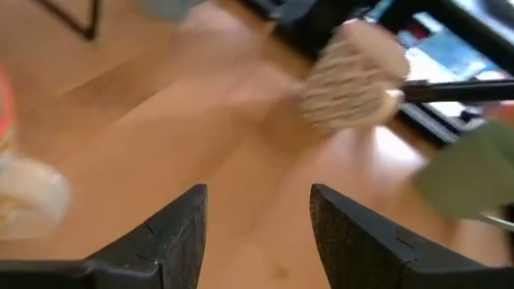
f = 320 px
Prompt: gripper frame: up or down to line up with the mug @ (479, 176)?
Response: down

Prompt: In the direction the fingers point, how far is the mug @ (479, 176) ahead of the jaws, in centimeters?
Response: about 19.5 cm

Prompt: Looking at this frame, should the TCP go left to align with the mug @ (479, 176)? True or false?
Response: false

